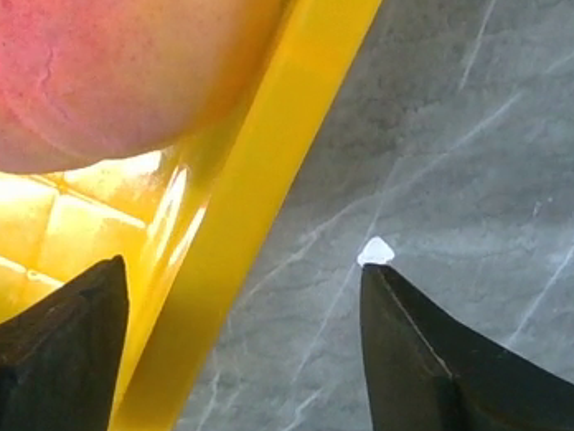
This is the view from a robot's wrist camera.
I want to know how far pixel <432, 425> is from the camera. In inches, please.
Depth: 3.4 in.
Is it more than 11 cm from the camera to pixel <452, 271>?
Yes
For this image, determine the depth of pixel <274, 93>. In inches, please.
Roughly 4.6 in from the viewpoint.
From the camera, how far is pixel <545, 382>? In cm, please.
8.6 cm from the camera.
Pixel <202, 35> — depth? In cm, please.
Around 11.1 cm.
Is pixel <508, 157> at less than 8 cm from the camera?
No
